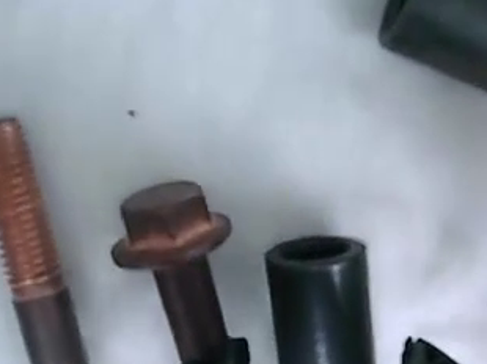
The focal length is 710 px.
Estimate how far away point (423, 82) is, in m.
0.127
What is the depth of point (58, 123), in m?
0.121
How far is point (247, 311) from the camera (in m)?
0.134
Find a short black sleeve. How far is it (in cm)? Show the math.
Location: (321, 331)
Opposite edges: (276, 346), (373, 333)
Size in the image = sqrt((373 - 276)^2 + (346 - 333)^2) = 98 px
Physical size ≈ 1.7 cm
Depth = focal length * physical size / size in the image = 710 * 1.7 / 98 = 12.3 cm
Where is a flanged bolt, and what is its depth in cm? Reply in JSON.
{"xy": [183, 295], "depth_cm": 12.1}
